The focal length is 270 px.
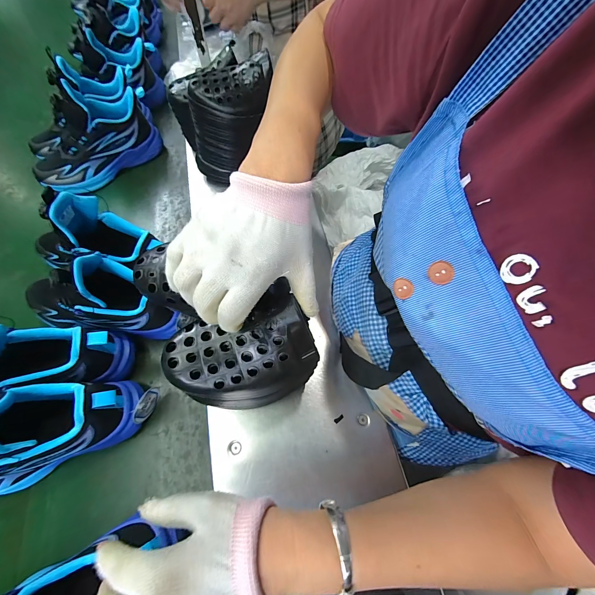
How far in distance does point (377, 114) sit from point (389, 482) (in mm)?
402

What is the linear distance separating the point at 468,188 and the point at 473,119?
0.043m

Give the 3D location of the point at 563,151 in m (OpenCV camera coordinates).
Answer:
(0.136, -0.075, 0.139)

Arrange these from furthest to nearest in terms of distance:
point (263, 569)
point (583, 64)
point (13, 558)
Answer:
point (13, 558) → point (263, 569) → point (583, 64)

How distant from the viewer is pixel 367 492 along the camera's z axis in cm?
32.8

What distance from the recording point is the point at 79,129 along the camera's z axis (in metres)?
0.509

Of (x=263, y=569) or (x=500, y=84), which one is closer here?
(x=500, y=84)

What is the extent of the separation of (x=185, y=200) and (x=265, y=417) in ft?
1.498

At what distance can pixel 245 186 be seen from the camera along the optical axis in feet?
0.647

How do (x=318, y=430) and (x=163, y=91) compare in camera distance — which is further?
(x=163, y=91)

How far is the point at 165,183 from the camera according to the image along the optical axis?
1.950 ft

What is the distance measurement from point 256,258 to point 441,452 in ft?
1.154

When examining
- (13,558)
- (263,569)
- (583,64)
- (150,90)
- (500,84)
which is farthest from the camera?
(150,90)

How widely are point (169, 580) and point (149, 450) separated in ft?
0.807

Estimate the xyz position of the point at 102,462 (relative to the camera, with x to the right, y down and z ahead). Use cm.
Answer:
(-26.6, 22.6, 37.1)

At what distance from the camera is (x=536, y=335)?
15.4 cm

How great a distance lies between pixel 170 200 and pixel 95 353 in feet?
1.133

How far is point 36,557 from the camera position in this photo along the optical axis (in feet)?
1.060

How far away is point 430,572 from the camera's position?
0.626ft

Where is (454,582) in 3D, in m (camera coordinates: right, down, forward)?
(0.112, 0.204, 0.194)

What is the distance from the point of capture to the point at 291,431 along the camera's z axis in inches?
14.21

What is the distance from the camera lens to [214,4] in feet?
1.620

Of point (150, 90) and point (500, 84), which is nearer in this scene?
point (500, 84)
